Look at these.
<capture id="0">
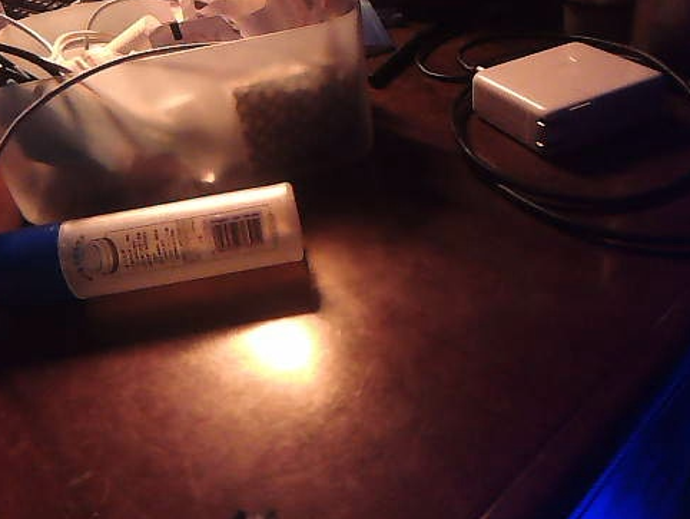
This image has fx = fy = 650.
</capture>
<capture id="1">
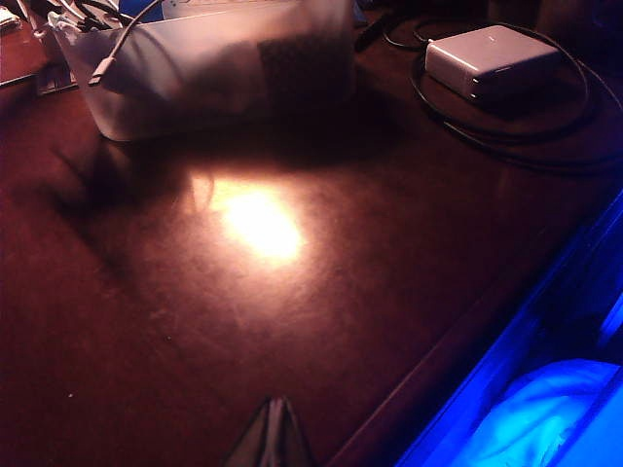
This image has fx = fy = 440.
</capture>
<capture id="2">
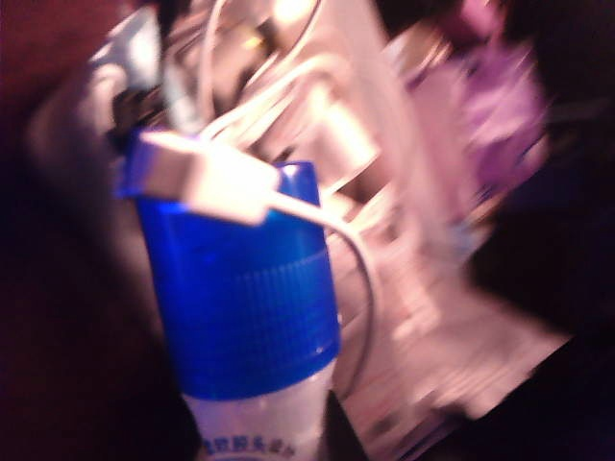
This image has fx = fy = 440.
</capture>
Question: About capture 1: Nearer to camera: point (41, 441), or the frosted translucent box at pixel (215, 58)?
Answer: Point (41, 441)

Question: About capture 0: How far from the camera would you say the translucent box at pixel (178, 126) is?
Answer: Around 13.9 inches

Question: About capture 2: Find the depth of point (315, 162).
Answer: Around 8.7 inches

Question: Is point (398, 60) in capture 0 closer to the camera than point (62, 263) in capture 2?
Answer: Nope

